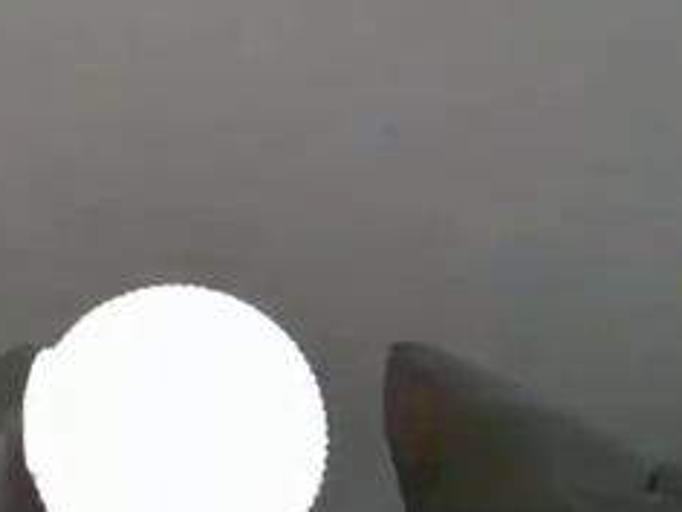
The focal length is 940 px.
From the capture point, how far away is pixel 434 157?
0.152 metres

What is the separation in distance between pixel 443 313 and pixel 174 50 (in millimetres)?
58

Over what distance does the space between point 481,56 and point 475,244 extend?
0.030 metres

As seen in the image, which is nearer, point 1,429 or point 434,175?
point 1,429

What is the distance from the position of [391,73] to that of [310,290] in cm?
3.6

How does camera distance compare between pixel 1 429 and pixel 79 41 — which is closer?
pixel 1 429

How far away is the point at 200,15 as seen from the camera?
14.4 cm

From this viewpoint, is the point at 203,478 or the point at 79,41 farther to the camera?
the point at 79,41

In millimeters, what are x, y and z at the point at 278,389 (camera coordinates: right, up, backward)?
(-6, -12, -88)

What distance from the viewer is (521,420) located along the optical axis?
0.088 m

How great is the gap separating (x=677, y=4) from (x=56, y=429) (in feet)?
0.406

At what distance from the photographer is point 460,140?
0.501 ft

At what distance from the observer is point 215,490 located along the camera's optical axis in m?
0.085

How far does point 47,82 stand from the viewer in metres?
0.138

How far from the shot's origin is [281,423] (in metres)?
0.087

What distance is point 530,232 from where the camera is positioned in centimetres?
15.5

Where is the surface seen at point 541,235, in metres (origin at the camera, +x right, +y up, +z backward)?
(0.030, 0.003, -0.155)
